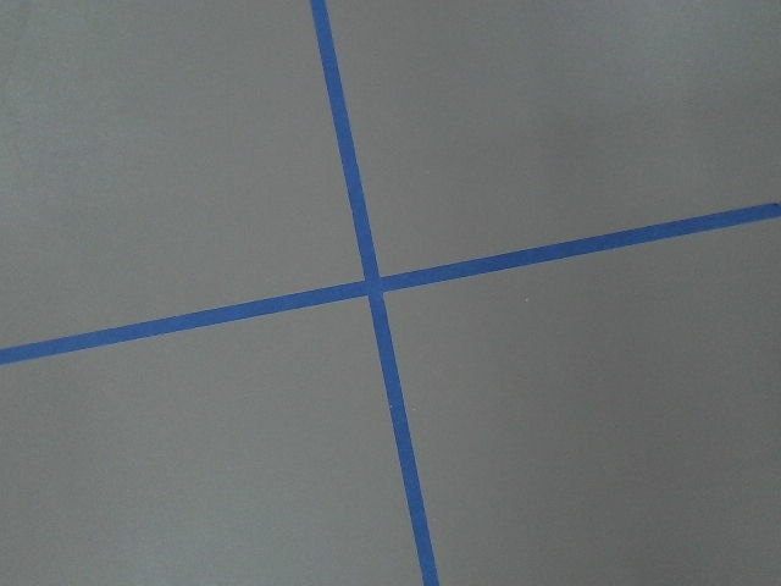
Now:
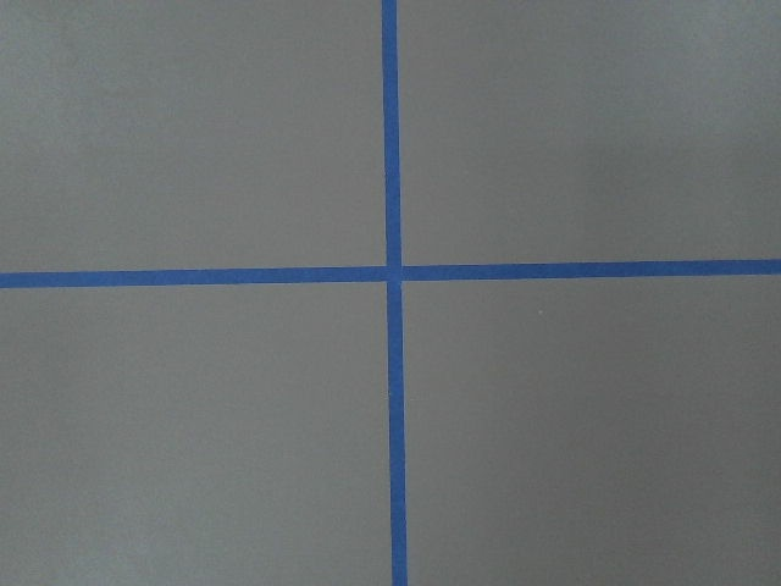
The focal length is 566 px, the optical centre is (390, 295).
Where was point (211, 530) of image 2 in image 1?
[237, 572]
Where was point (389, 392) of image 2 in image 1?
[390, 405]
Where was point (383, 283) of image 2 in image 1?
[365, 298]
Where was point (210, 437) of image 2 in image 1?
[219, 480]
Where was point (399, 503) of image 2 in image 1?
[418, 514]
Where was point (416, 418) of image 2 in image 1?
[421, 426]
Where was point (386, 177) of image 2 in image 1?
[349, 191]
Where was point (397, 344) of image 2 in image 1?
[389, 357]
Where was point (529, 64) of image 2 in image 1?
[473, 52]
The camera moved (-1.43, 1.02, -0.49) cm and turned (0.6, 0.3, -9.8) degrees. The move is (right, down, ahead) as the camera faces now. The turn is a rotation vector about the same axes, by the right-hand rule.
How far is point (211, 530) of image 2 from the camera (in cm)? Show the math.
Match in image 1: (237, 572)
Lens distortion: small
Without the rotation = (237, 572) rotated by (-0.6, -0.3, 9.8) degrees = (187, 549)
Shift in x = 187 - 211 = -24 px
Pixels from centre = 187 - 390 = -203 px
Depth = (focal length * move right - pixels from centre * move ahead) / shift = (566 * (-1.43) - (-203) * (-0.49)) / (-24) = (-809.38 - 99.47) / (-24) = -908.85 / (-24) = 37.9 cm
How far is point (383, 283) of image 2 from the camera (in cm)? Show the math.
Match in image 1: (365, 298)
Lens distortion: small
Without the rotation = (365, 298) rotated by (-0.6, -0.3, 9.8) degrees = (361, 299)
Shift in x = 361 - 383 = -22 px
Pixels from centre = 361 - 390 = -29 px
Depth = (focal length * move right - pixels from centre * move ahead) / shift = (566 * (-1.43) - (-29) * (-0.49)) / (-22) = (-809.38 - 14.21) / (-22) = -823.59 / (-22) = 37.4 cm
